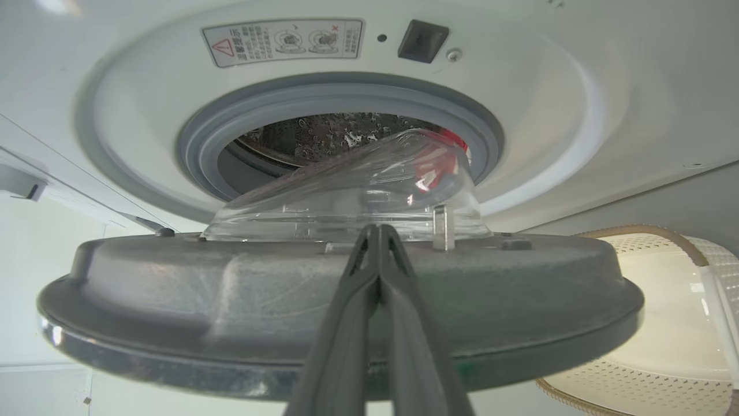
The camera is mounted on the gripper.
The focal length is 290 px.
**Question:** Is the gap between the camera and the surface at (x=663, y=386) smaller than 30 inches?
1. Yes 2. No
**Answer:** 1

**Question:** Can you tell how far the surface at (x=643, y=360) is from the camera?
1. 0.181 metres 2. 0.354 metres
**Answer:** 2

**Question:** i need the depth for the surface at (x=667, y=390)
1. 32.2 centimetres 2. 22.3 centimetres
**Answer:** 1

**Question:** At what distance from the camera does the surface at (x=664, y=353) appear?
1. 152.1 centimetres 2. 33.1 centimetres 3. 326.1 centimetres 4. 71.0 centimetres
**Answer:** 2

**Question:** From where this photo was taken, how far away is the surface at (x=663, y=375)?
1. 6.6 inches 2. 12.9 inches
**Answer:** 2

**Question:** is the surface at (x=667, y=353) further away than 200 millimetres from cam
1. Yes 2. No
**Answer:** 1

